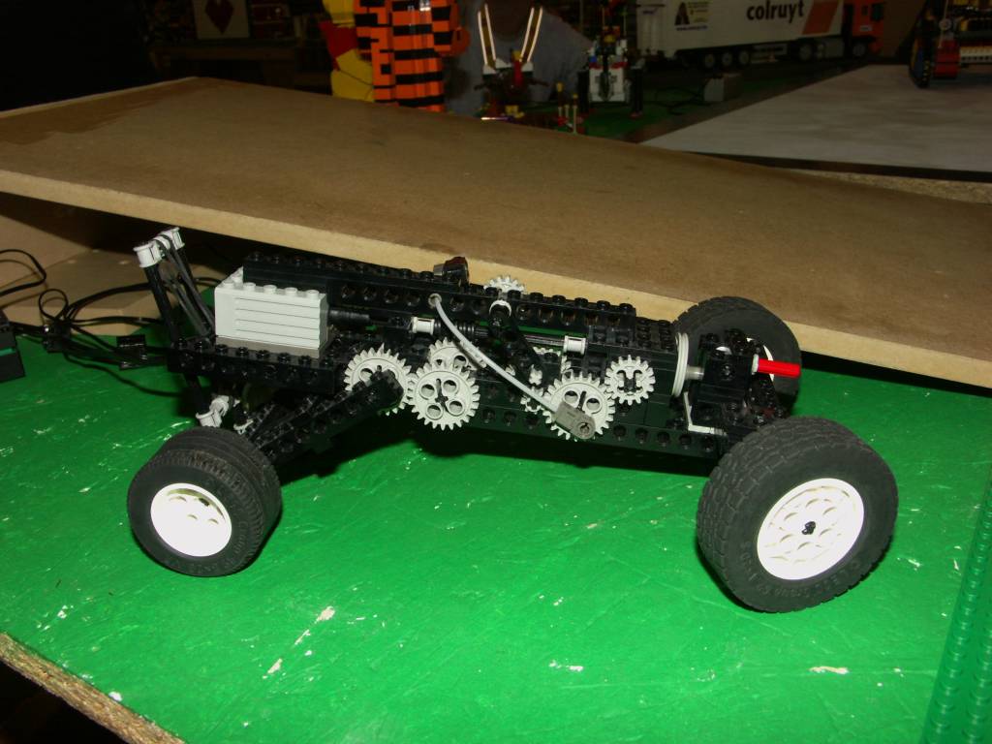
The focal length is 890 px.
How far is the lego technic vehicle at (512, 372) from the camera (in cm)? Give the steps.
Endpoints: (141, 468), (898, 512)
True span ≈ 29.2 cm
Apparent span = √((898 - 141)² + (512 - 468)²) = 758 px
Depth = focal length · true span / apparent span = 890 · 29.2 / 758 = 34.3 cm
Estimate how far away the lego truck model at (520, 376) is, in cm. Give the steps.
Endpoints: (138, 470), (897, 517)
True span ≈ 29.2 cm
Apparent span = √((897 - 138)² + (517 - 470)²) = 760 px
Depth = focal length · true span / apparent span = 890 · 29.2 / 760 = 34.2 cm
